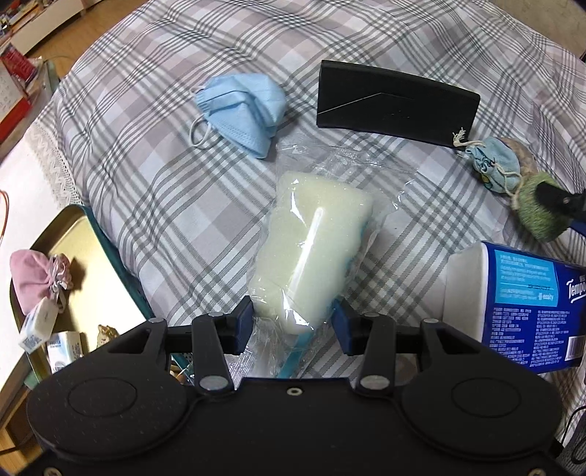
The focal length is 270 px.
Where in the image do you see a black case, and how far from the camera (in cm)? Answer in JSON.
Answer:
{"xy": [396, 103], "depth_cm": 21.3}

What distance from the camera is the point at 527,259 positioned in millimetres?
141

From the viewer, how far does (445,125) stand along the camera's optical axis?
22.0 centimetres

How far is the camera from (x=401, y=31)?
0.841ft

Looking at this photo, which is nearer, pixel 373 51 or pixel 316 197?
pixel 316 197

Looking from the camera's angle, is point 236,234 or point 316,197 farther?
point 236,234

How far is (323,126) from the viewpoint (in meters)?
0.24

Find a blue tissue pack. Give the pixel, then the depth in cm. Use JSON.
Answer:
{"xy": [523, 299], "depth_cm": 13.2}

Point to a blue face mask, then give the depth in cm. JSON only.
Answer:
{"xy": [241, 112], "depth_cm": 19.3}

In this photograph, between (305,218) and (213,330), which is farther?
(305,218)

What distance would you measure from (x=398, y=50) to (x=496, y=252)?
0.27 metres

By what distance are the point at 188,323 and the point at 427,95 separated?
28.5cm

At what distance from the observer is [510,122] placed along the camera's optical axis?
0.26m

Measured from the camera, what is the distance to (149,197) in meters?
0.21

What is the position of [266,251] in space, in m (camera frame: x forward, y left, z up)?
(0.136, 0.014, -0.006)

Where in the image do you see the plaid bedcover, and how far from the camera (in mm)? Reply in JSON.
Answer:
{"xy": [153, 153], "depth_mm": 217}

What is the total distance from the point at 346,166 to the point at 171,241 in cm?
15.9

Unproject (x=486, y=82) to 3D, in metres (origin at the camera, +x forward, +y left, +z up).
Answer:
(0.284, -0.284, 0.234)

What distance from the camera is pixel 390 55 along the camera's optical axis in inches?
10.25

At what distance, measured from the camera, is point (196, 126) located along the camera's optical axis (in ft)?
0.75

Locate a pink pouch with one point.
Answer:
(35, 278)

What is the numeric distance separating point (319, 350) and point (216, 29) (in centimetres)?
38.1

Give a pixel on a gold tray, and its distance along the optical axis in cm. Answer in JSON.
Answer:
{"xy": [83, 263], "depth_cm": 26.2}
